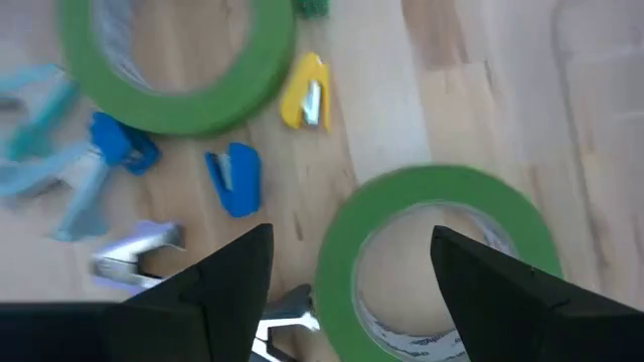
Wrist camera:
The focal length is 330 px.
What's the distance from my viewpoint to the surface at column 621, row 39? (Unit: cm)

17.2

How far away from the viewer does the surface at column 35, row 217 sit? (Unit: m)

0.196

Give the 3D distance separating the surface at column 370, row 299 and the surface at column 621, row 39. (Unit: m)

0.194

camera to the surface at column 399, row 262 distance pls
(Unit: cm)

18.4

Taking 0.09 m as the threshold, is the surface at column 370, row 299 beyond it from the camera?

yes

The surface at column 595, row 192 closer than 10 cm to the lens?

no

